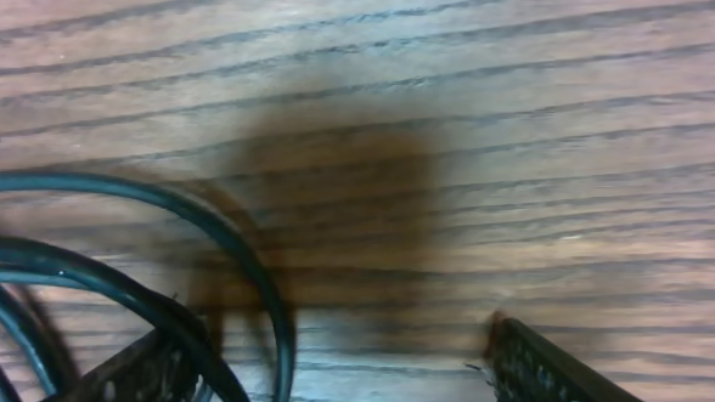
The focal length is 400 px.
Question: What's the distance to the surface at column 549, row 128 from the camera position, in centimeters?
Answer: 9.1

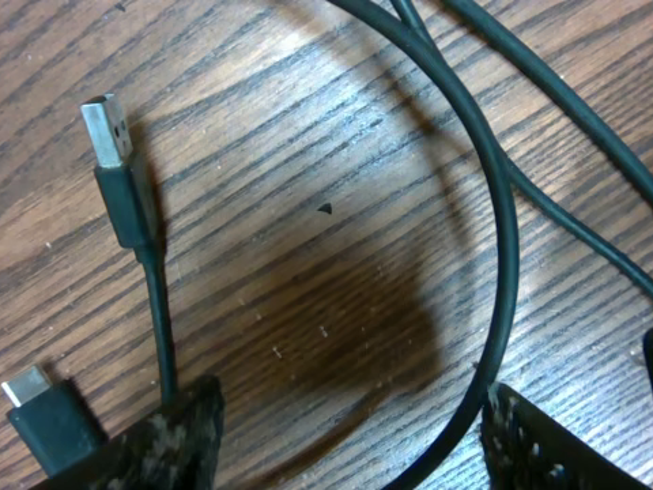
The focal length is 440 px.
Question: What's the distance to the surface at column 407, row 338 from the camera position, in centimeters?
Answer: 11.0

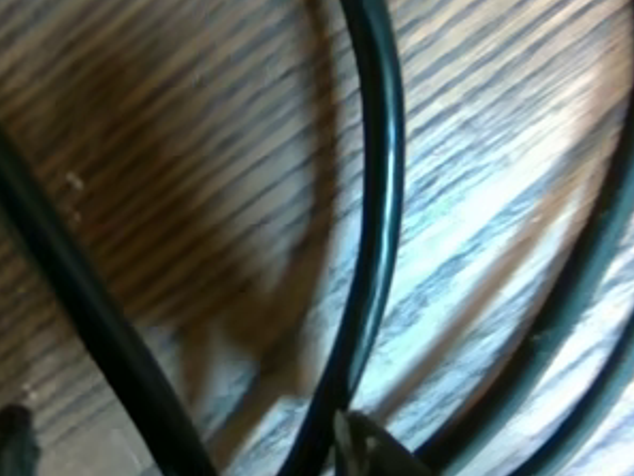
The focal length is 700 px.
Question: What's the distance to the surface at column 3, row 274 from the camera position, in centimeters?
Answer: 9.1

